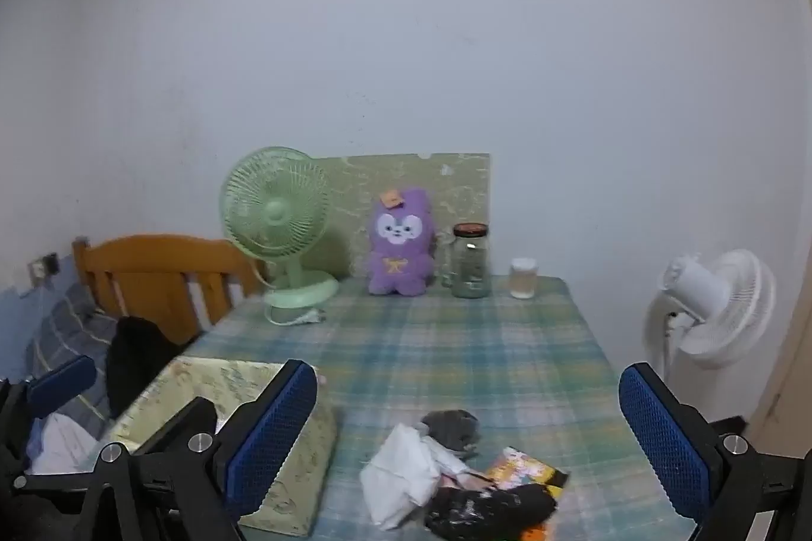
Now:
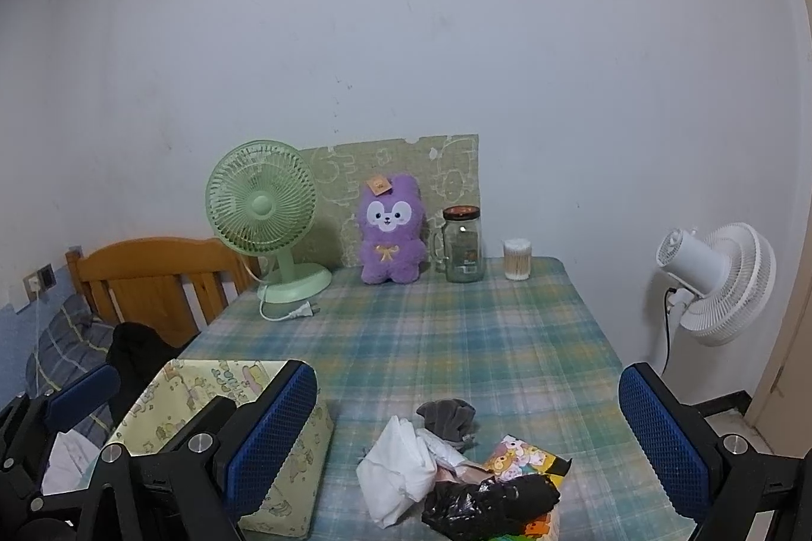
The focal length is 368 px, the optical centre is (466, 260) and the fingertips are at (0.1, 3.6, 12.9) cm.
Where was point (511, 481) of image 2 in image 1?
[512, 490]
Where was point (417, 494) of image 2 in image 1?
[420, 498]
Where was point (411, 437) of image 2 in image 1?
[416, 444]
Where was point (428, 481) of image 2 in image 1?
[431, 487]
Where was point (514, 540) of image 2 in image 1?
out of view
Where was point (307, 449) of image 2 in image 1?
[313, 451]
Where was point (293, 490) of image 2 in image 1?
[298, 489]
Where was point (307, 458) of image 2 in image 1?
[313, 459]
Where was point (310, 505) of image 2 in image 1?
[312, 505]
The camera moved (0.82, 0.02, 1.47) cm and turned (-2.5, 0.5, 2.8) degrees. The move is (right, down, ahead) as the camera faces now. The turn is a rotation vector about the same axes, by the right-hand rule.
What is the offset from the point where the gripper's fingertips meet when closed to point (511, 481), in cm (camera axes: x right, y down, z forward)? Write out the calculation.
Same point in image 1: (512, 490)
Lens distortion: too large to triangulate
Estimated depth: about 24.0 cm
Right of the camera: about 3.4 cm
Down from the camera: about 16.8 cm
From the fingertips = (right, down, depth) - fingertips = (3.4, 16.8, 24.0) - (0.1, 3.6, 12.9) = (3.3, 13.2, 11.1) cm
Between the fingers? no
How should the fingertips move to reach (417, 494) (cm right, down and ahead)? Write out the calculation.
Same point in image 1: (420, 498)
Lens distortion: too large to triangulate
Estimated depth: about 23.7 cm
Right of the camera: about -3.8 cm
Down from the camera: about 17.9 cm
From the fingertips = (right, down, depth) - fingertips = (-3.8, 17.9, 23.7) - (0.1, 3.6, 12.9) = (-3.9, 14.3, 10.8) cm
Between the fingers? no
